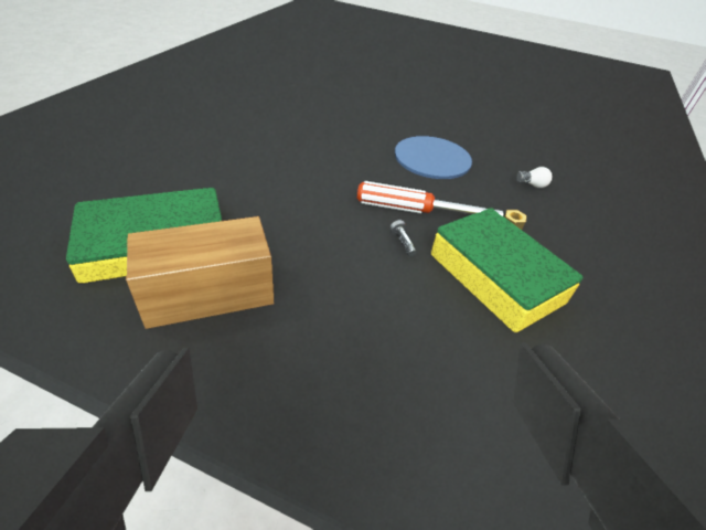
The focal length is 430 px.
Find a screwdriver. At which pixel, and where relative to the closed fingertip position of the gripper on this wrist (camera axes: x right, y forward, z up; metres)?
(408, 199), offset (0.054, 0.283, 0.101)

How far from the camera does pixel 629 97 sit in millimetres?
728

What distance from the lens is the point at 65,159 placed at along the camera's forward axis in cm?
44.9

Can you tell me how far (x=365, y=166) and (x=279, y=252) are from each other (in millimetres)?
173

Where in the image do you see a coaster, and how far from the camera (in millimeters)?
(432, 157), 513 millimeters

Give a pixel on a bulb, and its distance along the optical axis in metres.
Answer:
(535,177), 0.478 metres

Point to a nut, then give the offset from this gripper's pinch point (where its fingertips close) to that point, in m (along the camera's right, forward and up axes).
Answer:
[515,218], offset (0.165, 0.298, 0.084)

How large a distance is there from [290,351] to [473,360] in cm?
13.2

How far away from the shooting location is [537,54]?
2.808 feet

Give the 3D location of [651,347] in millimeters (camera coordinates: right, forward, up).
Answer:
(233, 336, -64)

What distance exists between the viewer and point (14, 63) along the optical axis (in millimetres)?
2180

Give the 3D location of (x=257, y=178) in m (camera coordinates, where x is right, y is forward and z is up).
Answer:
(-0.101, 0.455, 0.091)

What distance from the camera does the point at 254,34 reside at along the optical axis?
789 mm

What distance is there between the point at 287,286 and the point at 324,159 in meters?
0.20

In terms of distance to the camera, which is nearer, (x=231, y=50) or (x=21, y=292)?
(x=21, y=292)

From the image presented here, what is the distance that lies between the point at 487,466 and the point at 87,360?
26.3 cm

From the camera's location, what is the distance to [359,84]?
26.15 inches

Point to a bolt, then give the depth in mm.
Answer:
(399,232), 394 mm

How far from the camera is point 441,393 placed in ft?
0.95

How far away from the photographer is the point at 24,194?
1.318 ft

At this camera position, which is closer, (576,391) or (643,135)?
(576,391)

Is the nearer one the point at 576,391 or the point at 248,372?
the point at 576,391

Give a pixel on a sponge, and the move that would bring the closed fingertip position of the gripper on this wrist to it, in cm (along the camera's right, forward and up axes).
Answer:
[504,267], offset (11.9, 19.9, 3.4)
